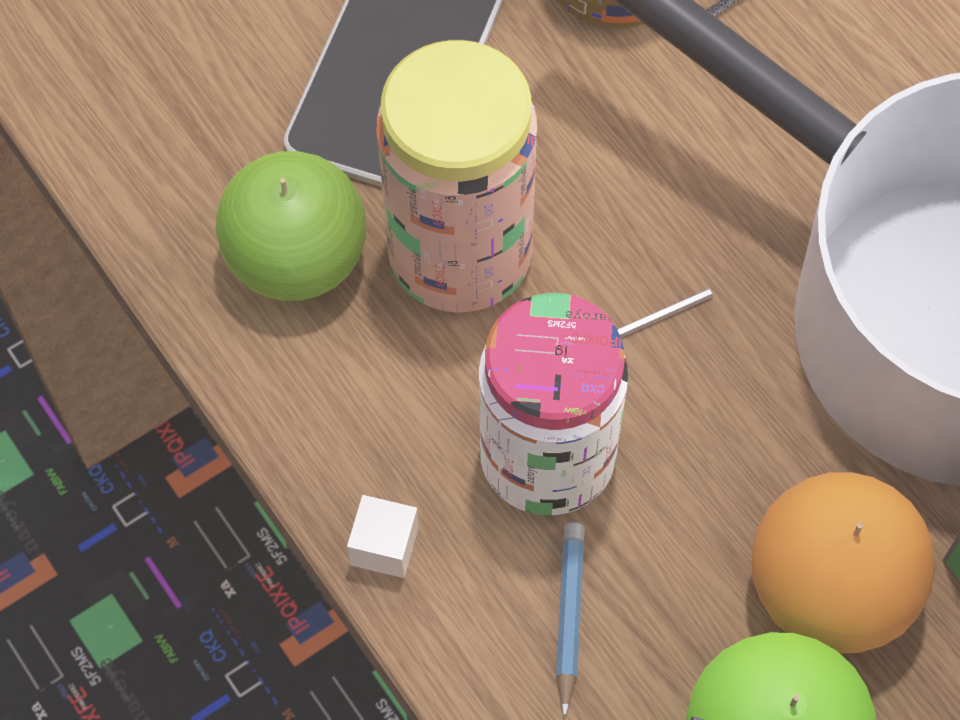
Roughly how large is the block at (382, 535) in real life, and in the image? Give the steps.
Real size: about 3.2 cm
Edge pixels: (374, 570), (391, 502)
Size in the image = sqrt((391 - 374)^2 + (570 - 502)^2) = 70 px
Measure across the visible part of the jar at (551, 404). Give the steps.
Real size: about 6.1 cm
Edge pixels: (479, 404), (623, 404)
Size in the image = 623 - 479 = 144 px
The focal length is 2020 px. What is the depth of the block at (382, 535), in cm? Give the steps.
Depth = focal length * real size / size in the image = 2020 * 3.2 / 70 = 92.3 cm
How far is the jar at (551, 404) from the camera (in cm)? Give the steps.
Depth = focal length * real size / size in the image = 2020 * 6.1 / 144 = 85.6 cm
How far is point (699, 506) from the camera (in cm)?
93.5
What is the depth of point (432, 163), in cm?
85.4
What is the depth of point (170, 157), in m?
1.016
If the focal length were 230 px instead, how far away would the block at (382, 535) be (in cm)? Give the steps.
Depth = focal length * real size / size in the image = 230 * 3.2 / 70 = 10.5 cm
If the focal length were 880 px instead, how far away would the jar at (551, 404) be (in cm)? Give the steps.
Depth = focal length * real size / size in the image = 880 * 6.1 / 144 = 37.3 cm
